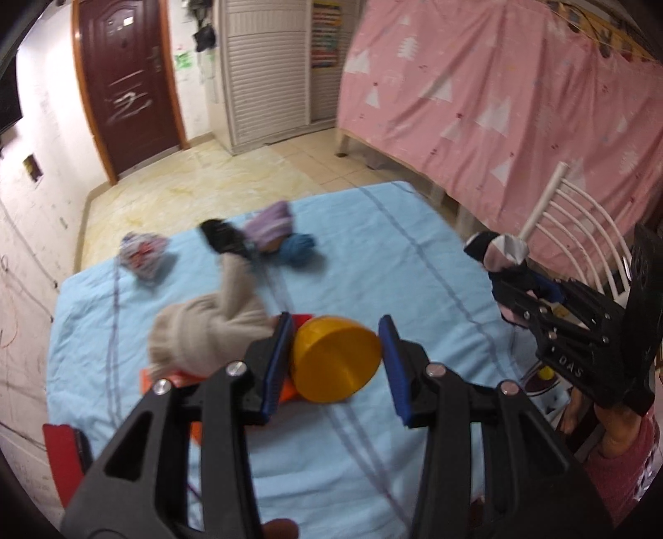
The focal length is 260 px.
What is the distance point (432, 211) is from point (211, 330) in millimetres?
318

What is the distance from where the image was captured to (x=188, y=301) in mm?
157

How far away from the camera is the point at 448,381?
6.8cm

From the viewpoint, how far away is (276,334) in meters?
0.097

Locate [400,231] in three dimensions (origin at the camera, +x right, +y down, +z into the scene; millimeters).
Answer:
(82, -38, 314)

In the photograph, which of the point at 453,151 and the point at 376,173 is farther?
the point at 376,173

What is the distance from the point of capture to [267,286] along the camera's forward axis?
25.2 cm

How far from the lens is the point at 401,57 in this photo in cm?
112.5

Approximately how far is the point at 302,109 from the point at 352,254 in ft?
7.323

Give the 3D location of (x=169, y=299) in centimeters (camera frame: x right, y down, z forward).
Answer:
(-17.8, 4.0, 22.9)

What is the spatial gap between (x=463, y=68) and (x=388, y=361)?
1.498 meters

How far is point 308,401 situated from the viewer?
0.595ft

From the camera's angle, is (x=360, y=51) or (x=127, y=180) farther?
(x=127, y=180)

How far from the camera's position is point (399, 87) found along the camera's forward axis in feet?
4.066

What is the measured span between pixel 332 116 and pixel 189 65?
60.58 inches

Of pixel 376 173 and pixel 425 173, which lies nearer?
pixel 425 173

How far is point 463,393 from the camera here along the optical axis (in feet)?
0.203
